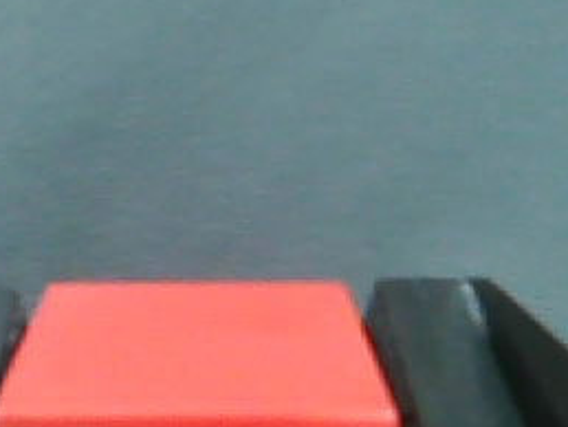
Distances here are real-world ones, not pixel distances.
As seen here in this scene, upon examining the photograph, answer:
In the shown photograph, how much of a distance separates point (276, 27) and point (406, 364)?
0.296 meters

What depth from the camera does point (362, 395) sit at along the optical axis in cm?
9.7

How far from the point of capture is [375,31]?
0.388m

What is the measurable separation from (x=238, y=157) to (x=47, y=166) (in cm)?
6.4

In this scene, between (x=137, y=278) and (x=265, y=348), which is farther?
(x=137, y=278)

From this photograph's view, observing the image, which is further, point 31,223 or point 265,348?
point 31,223

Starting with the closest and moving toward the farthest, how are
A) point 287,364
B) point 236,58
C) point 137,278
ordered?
1. point 287,364
2. point 137,278
3. point 236,58

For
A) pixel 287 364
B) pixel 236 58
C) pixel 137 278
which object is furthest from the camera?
pixel 236 58

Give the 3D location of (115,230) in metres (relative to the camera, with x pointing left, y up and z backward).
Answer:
(0.054, -0.006, -0.351)

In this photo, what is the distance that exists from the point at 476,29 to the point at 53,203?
0.161 m

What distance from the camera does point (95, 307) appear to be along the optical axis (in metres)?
0.111

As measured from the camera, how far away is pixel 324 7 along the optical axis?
39.0cm

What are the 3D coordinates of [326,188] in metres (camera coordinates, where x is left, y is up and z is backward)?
(-0.014, 0.008, -0.362)

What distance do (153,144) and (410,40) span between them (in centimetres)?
10.0

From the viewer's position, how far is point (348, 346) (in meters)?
0.104

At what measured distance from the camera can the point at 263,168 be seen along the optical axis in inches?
14.30

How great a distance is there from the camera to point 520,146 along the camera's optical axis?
1.227 ft

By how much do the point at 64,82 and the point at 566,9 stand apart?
7.15 inches

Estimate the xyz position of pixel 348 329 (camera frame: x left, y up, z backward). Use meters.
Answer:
(-0.006, -0.011, -0.107)

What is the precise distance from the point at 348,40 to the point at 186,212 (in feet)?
0.287

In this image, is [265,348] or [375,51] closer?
[265,348]

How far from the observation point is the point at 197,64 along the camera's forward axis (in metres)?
0.377

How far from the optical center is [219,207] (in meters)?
0.356
